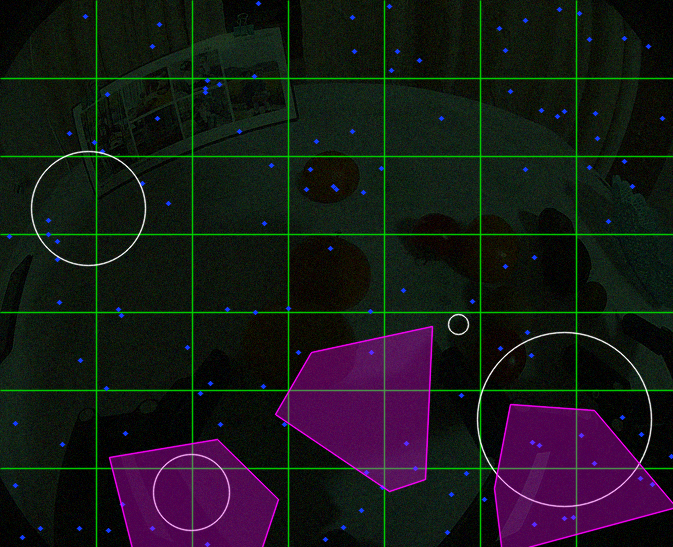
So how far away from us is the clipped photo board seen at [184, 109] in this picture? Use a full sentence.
From where the picture was taken, the clipped photo board seen at [184, 109] is about 222mm away.

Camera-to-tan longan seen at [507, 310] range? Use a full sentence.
The camera's distance to the tan longan seen at [507, 310] comes out to 106mm.

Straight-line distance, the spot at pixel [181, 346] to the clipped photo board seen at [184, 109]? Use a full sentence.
Taking depth into account, the spot at pixel [181, 346] and the clipped photo board seen at [184, 109] are 279mm apart.

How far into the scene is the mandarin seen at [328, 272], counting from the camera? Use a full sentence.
The range from the camera to the mandarin seen at [328, 272] is 107mm.

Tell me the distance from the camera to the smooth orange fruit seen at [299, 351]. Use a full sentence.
Looking through the camera, the smooth orange fruit seen at [299, 351] is about 87mm away.

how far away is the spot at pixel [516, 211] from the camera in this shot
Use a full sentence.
The camera sees the spot at pixel [516, 211] at a depth of 179mm.

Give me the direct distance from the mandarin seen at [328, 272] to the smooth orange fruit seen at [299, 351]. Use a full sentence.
Between the mandarin seen at [328, 272] and the smooth orange fruit seen at [299, 351], the distance is 36mm.

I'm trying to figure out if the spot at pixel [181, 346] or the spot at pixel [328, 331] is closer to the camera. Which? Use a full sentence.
The spot at pixel [181, 346] and the spot at pixel [328, 331] differ in depth, and the closer of them is the spot at pixel [328, 331].

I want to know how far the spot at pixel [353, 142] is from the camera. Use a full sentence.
The distance between the lens and the spot at pixel [353, 142] is 240mm.

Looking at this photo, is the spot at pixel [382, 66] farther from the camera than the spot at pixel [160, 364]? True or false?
True

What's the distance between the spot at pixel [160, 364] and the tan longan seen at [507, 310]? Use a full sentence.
The vector from the spot at pixel [160, 364] to the tan longan seen at [507, 310] has a length of 181mm.

